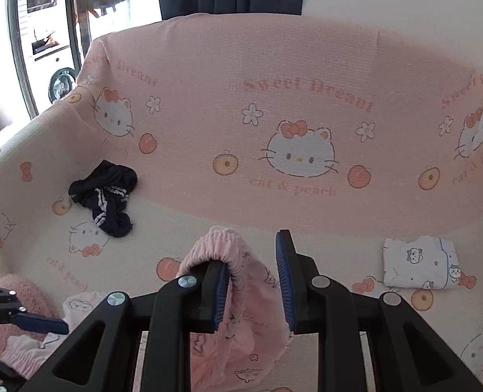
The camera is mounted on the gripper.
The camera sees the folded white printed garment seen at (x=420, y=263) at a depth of 0.360 m.
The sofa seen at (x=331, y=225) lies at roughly 0.487 m from the camera.
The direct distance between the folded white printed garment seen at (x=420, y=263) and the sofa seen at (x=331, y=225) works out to 0.216 m.
